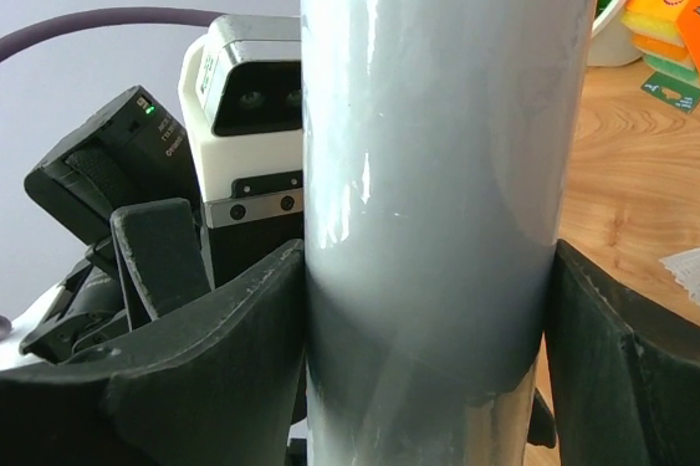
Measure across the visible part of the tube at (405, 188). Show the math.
Actual span ≈ 5.0 cm
Opposite edges: (306, 188), (562, 188)
Span in the image = 562 - 306 = 256 px
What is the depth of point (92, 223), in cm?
25.1
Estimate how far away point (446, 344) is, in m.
0.102
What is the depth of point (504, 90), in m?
0.087
